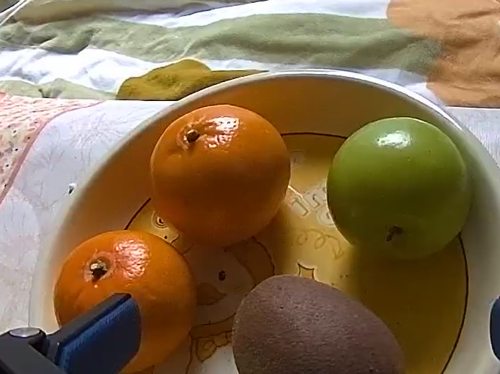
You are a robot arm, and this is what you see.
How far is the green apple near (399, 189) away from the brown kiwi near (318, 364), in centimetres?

The distance is about 6.8 cm.

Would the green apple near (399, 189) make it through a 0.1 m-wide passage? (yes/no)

Yes

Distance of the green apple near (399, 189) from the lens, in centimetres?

Roughly 19.3 cm.

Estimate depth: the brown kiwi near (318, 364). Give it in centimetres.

I'd estimate 16.6 cm.

